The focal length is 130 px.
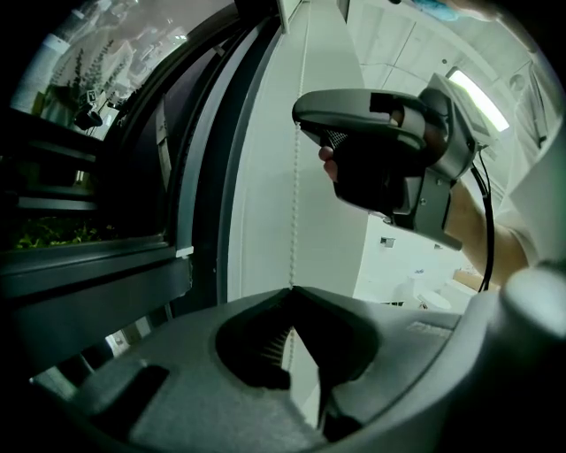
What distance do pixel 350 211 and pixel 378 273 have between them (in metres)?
1.924

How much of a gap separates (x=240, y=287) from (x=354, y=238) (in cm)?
22.3

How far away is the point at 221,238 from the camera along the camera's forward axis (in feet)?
0.649

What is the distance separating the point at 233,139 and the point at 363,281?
202.1 centimetres

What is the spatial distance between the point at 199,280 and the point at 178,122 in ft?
0.986

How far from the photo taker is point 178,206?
14.7 cm

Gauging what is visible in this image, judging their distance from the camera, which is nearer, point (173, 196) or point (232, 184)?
point (173, 196)

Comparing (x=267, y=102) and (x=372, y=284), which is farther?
(x=372, y=284)

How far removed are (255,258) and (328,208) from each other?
15.1 cm

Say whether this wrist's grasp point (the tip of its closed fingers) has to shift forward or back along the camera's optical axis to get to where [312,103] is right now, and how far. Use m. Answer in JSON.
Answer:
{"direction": "back", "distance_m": 0.023}

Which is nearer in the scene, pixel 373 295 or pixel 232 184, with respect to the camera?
pixel 232 184

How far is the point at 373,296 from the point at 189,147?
2.298m

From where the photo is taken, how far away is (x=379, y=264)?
1.559 m

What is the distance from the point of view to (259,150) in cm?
21.7

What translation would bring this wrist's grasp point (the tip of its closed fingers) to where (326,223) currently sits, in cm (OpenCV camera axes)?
(5.8, -5.7, 9.7)

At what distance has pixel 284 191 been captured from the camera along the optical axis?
0.215 meters

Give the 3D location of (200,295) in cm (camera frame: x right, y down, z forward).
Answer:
(-15.2, 12.6, 19.9)

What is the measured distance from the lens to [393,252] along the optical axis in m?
1.529

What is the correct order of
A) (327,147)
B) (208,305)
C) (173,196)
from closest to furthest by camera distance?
(327,147) → (173,196) → (208,305)

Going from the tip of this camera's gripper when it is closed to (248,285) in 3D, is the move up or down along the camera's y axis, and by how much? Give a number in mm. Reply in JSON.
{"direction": "down", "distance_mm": 60}

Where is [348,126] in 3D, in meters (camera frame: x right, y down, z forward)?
(0.049, -0.078, 0.085)

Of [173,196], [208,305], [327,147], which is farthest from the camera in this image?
[208,305]

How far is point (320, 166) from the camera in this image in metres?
0.204

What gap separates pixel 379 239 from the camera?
1.554 meters

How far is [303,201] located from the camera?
0.692 feet

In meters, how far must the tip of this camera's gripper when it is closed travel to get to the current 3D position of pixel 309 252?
0.111

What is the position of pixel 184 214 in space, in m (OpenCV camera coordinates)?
(-0.139, -0.015, 0.158)
